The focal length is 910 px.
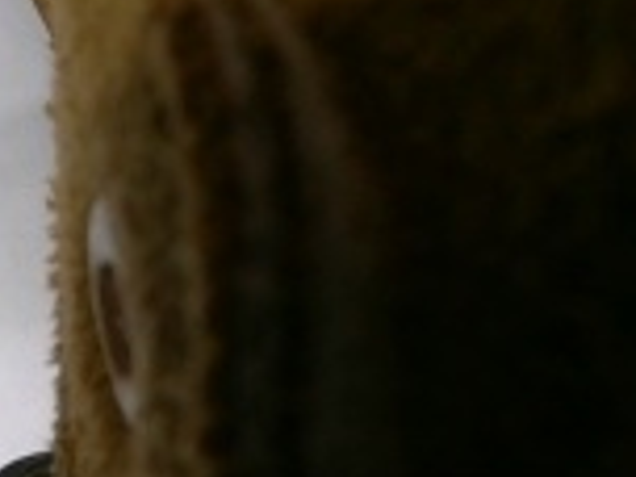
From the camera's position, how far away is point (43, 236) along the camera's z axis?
16.8 cm

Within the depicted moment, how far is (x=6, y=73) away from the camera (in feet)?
0.53

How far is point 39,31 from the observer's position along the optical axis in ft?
0.53

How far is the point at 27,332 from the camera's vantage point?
0.17 meters

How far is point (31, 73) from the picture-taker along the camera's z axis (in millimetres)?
162
